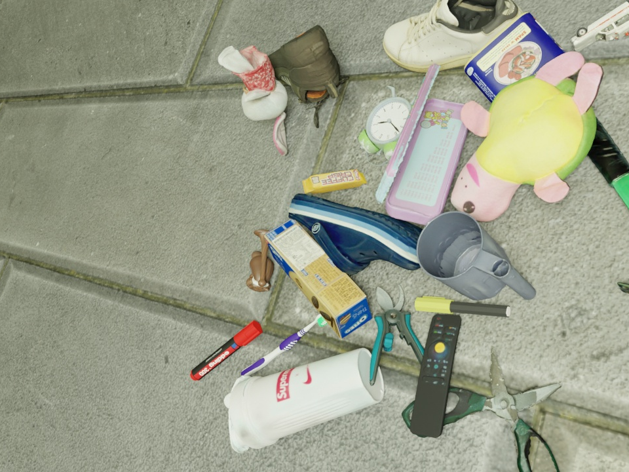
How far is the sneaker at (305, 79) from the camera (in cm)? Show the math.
Edge pixels: (270, 53), (319, 126)
Real size across the line of sight ≈ 14.9 cm
Size in pixels = √((319 - 270)² + (126 - 53)²) = 88 px
Focal length ≈ 600 px
Distance = focal length · real size / size in pixels = 600 · 14.9 / 88 = 101.6 cm
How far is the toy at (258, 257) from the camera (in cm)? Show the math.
Edge pixels: (266, 230), (257, 291)
Real size across the line of sight ≈ 9.9 cm
Size in pixels = √((266 - 257)² + (291 - 230)²) = 62 px
Distance = focal length · real size / size in pixels = 600 · 9.9 / 62 = 95.8 cm
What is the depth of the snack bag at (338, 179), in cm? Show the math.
Edge pixels: (302, 186), (364, 177)
Real size across the line of sight ≈ 9.6 cm
Size in pixels = √((364 - 302)² + (186 - 177)²) = 63 px
Distance = focal length · real size / size in pixels = 600 · 9.6 / 63 = 91.4 cm
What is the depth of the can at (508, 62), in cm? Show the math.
Edge pixels: (477, 87), (545, 30)
Real size across the line of sight ≈ 11.7 cm
Size in pixels = √((545 - 477)² + (87 - 30)²) = 89 px
Distance = focal length · real size / size in pixels = 600 · 11.7 / 89 = 78.9 cm
